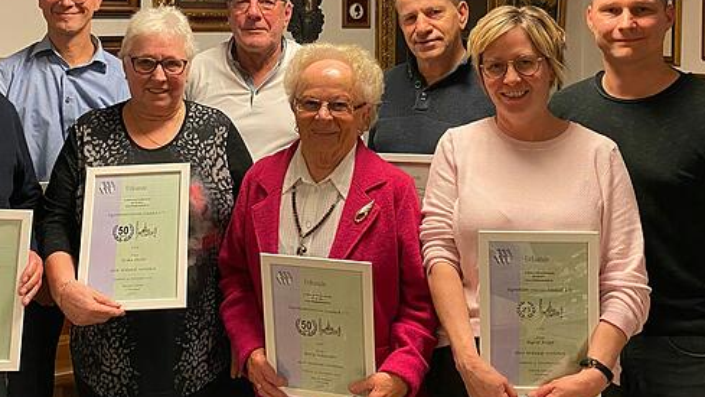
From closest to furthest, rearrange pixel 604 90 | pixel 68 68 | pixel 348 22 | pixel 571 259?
pixel 571 259 < pixel 604 90 < pixel 68 68 < pixel 348 22

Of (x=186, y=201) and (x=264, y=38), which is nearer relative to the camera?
(x=186, y=201)

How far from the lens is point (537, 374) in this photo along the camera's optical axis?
6.02ft

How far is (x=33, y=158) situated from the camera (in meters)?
2.54

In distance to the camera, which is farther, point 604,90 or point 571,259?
point 604,90

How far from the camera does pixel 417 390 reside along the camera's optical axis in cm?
192

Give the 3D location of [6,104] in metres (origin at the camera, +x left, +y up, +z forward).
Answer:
(0.73, 0.20, 2.03)

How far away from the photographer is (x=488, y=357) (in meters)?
1.84

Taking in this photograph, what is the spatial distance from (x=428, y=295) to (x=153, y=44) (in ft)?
2.52

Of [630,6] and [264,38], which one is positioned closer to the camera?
[630,6]

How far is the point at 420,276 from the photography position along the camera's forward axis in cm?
195

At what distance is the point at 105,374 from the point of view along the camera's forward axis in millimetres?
2066

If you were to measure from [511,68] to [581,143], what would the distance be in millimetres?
199

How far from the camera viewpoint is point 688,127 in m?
2.02

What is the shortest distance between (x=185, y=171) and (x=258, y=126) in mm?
580

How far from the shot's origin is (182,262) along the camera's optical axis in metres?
1.99

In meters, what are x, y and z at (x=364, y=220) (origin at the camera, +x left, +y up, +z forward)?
(-0.02, -0.04, 1.94)

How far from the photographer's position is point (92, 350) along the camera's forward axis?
81.7 inches

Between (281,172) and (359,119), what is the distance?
196 millimetres

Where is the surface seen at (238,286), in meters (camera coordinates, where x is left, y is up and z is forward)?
(0.24, -0.18, 2.05)

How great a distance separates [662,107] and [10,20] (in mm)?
2721

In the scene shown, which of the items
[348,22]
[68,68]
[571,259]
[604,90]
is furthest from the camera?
[348,22]

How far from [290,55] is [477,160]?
37.3 inches
